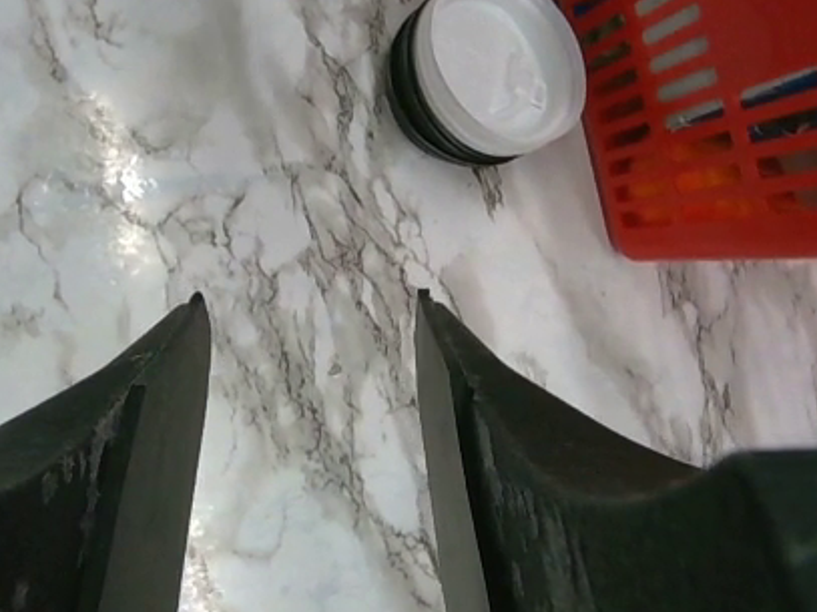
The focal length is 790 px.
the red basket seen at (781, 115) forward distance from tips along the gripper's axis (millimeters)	148
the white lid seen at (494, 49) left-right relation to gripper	right
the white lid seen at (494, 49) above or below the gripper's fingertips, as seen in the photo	above
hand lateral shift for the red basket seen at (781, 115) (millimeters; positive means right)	181
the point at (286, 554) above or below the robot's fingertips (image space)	below
